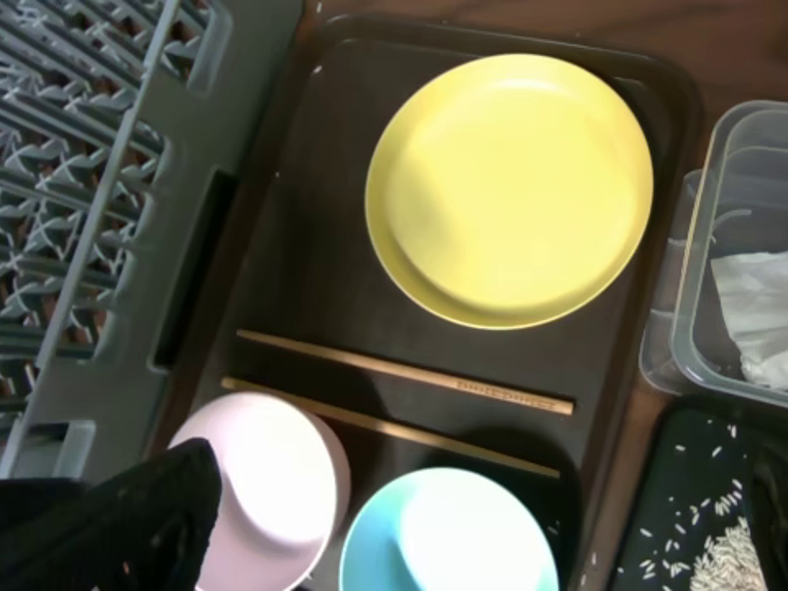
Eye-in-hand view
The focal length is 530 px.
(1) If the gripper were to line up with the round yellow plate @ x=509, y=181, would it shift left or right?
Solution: Right.
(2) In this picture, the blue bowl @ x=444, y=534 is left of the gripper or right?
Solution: Left.
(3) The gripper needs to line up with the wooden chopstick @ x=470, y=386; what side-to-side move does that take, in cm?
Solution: 0.4 centimetres to the left.
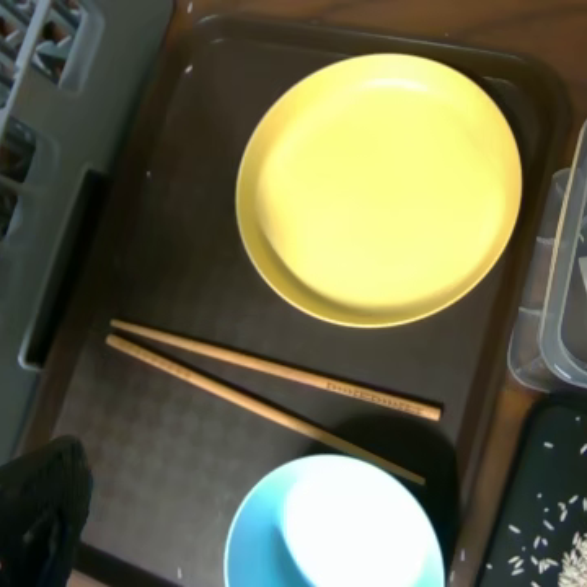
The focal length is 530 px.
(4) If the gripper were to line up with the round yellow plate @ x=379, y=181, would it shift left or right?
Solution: Right.
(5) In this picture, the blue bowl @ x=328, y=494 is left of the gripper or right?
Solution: Left.
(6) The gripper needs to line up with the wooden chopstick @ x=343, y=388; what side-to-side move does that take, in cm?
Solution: 0.2 centimetres to the left.
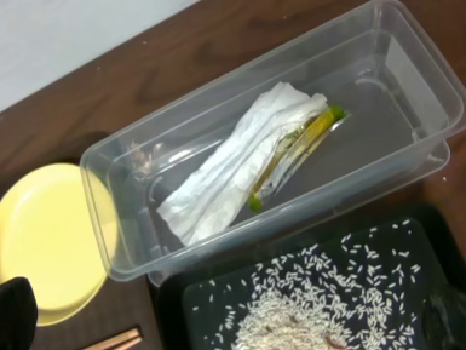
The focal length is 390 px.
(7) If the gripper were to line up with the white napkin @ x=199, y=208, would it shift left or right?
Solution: Left.
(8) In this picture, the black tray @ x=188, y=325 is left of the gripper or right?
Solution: Left.
